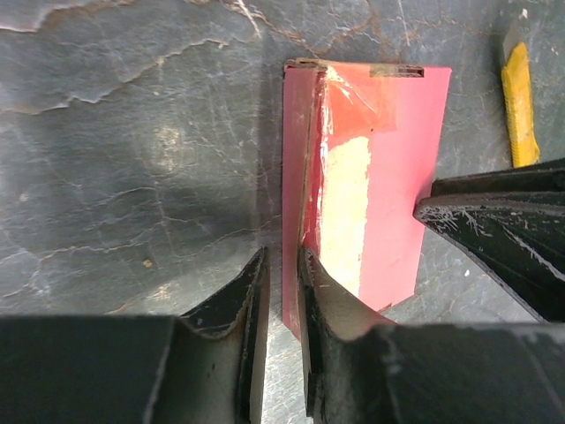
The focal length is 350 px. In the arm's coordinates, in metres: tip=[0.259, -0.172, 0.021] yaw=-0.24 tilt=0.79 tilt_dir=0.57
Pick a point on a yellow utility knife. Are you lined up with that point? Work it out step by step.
Yellow utility knife: at (516, 86)
Going straight down, the gripper lands at: (263, 246)
Error right in the picture ≈ 0.192 m
Error up in the picture ≈ 0.072 m
Picture right, in the arm's axes = (cos(yaw), sin(yaw)) = (cos(-0.24), sin(-0.24)) = (0.971, -0.238)
Picture up, in the arm's axes = (-sin(yaw), cos(yaw)) = (0.238, 0.971)
Move = error right × picture right + error up × picture up = 0.192 × (0.971, -0.238) + 0.072 × (0.238, 0.971) = (0.204, 0.024) m
New position = tip + move = (0.259, -0.172) + (0.204, 0.024) = (0.463, -0.148) m
Length of the move = √(0.204² + 0.024²) = 0.205 m
Lined up (within 0.02 m)? 0.205 ≥ 0.02, so no
